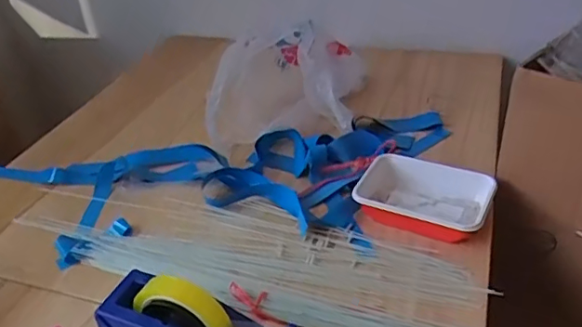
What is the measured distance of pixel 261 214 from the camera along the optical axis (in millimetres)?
758

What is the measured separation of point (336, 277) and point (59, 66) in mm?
1403

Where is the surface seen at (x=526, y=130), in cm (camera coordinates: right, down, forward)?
(31.6, -4.4, 72.4)

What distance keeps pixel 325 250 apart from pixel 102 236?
0.308 metres

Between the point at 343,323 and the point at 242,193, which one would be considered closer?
the point at 343,323

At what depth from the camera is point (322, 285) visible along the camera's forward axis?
2.100ft

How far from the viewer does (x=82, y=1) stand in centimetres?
142.2

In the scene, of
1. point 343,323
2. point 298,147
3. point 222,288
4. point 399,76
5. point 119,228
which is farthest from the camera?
point 399,76

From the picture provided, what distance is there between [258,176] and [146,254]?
0.655 ft

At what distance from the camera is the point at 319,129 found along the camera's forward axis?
0.913 meters

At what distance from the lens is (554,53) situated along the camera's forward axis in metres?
0.634

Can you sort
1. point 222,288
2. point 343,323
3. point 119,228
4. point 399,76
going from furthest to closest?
point 399,76
point 119,228
point 222,288
point 343,323

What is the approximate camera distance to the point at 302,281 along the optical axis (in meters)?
0.649

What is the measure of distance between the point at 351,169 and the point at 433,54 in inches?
12.62

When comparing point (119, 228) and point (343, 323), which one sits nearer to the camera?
point (343, 323)

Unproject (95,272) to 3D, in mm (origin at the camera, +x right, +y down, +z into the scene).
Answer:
(-250, 140, 692)

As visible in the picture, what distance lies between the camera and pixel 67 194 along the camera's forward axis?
32.79 inches

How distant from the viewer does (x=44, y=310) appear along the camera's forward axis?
652 millimetres

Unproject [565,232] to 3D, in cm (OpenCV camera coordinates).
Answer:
(34.9, 8.8, 68.7)

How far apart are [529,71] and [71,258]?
0.622 m

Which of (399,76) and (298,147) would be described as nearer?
(298,147)

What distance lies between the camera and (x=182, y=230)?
74.8cm

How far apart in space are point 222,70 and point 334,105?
187 mm
